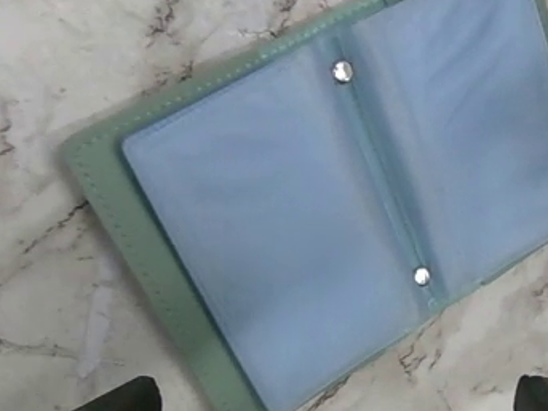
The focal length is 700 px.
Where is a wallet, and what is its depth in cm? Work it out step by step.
Position in the image: (320, 187)
Edge pixels: (287, 32), (448, 302)
Span in the image = √((448 − 287)² + (302 − 32)²) = 314 px
Actual span ≈ 10.2 cm
Depth = focal length × actual span / span in the image = 700 × 10.2 / 314 = 22.7 cm
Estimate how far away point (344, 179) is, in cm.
21.0
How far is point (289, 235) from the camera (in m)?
0.206
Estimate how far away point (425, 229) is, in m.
0.227
